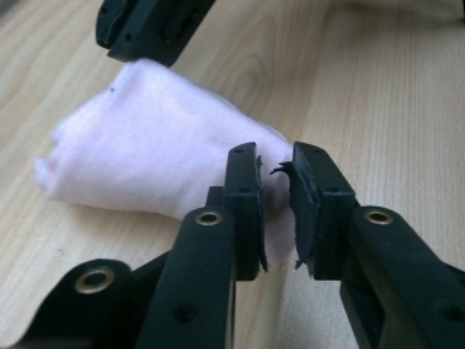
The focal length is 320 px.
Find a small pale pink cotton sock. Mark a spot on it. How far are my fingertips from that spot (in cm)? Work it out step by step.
Where the fingertips would meet: at (279, 180), depth ≈ 11.2 cm
Small pale pink cotton sock: at (146, 141), depth ≈ 10.7 cm
Ahead = object depth - fingertip depth = 10.7 - 11.2 = -0.5 cm
Right of the fingertips ≈ -4.6 cm
Down from the fingertips ≈ -1.3 cm
Total distance = √(ahead² + right² + down²) = √((-0.5)² + (-4.6)² + (-1.3)²) = 4.8 cm
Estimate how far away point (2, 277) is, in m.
0.114
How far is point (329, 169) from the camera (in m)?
0.084
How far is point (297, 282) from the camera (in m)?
0.115
